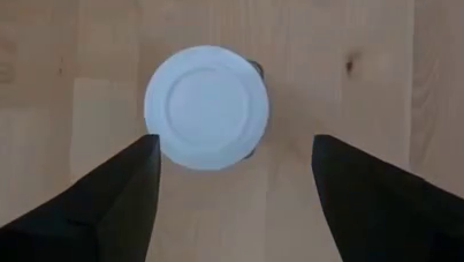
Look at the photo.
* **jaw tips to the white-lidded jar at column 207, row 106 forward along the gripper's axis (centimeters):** 2.4
